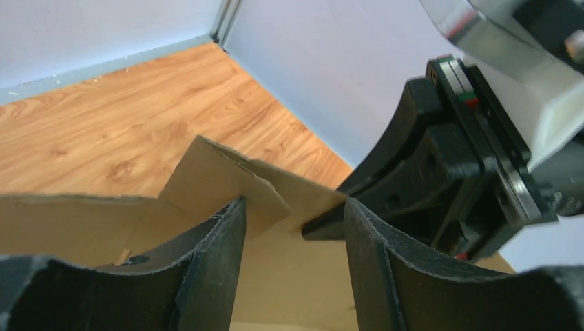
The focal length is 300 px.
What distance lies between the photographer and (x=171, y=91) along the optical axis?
51.5 centimetres

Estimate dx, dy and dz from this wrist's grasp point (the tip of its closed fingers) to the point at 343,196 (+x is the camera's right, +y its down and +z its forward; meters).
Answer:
(0.027, -0.002, 0.018)

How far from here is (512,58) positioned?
8.1 cm

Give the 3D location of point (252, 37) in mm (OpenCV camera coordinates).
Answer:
(-104, -301, 684)

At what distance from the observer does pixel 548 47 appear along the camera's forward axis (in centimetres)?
7.2

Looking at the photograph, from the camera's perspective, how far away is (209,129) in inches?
20.29

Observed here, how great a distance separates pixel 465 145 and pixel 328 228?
0.095 metres

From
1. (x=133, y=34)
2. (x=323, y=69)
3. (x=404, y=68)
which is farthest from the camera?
(x=323, y=69)

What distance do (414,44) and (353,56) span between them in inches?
4.65

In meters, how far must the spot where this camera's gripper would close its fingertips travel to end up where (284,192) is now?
0.011

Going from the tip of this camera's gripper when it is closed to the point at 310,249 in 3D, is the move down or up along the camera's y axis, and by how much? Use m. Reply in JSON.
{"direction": "down", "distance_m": 0.045}

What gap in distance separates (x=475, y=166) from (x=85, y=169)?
1.391 ft

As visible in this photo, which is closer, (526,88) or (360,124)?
(526,88)

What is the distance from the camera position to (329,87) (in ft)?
2.183

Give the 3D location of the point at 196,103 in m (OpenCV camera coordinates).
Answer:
(-0.180, -0.115, 0.532)

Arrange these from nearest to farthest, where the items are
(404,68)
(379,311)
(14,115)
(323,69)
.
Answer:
(379,311) → (14,115) → (404,68) → (323,69)

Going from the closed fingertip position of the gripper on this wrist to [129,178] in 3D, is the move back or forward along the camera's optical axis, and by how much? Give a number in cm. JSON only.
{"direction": "forward", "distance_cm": 24.6}

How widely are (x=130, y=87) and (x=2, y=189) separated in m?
0.226

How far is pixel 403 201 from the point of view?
0.135 meters

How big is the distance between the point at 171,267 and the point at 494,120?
0.396ft

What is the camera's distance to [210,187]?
144 millimetres

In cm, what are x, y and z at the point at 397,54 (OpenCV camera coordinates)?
(19.1, -21.7, 56.8)

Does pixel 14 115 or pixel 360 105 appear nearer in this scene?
pixel 14 115

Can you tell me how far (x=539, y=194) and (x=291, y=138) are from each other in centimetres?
52.8

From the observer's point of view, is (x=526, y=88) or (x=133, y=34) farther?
(x=133, y=34)

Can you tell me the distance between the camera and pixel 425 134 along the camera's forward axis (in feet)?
0.383

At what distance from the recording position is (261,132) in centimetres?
57.9
